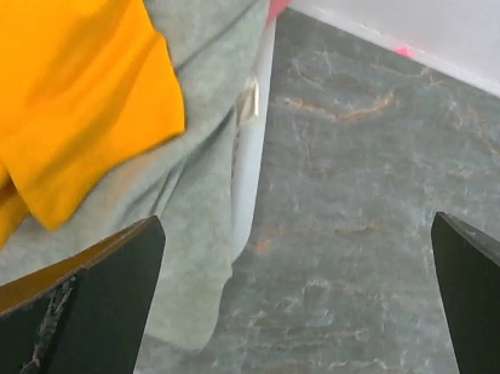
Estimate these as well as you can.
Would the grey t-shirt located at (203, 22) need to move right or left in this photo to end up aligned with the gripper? Right.
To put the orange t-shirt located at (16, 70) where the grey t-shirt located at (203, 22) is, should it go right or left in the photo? Right.
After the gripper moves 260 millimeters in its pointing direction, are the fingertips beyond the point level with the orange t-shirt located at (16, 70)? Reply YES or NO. YES.
